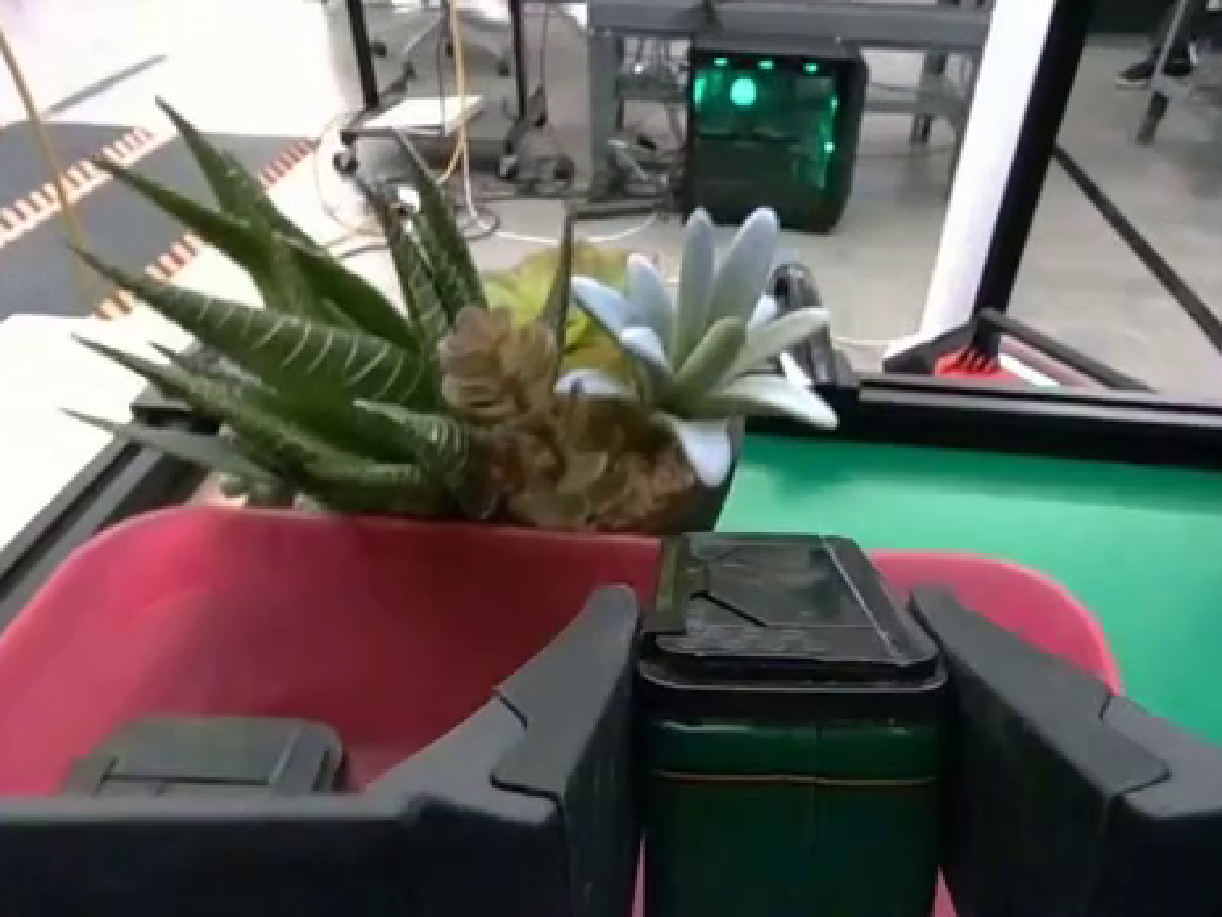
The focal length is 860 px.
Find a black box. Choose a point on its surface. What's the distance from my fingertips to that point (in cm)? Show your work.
Where the fingertips would meet: at (769, 632), depth ~ 11.0 cm
Black box: at (788, 691), depth ~ 8.0 cm
Forward = object depth - fingertip depth = 8.0 - 11.0 = -3.0 cm
Right of the fingertips ~ -0.1 cm
Down from the fingertips ~ 0.1 cm
Total distance = sqrt(forward**2 + right**2 + down**2) = sqrt((-3.0)**2 + (-0.1)**2 + 0.1**2) = 3.0 cm
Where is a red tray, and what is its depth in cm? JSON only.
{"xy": [317, 620], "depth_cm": 18.6}
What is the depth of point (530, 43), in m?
3.69
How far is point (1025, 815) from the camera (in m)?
0.07
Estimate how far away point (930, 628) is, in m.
0.09
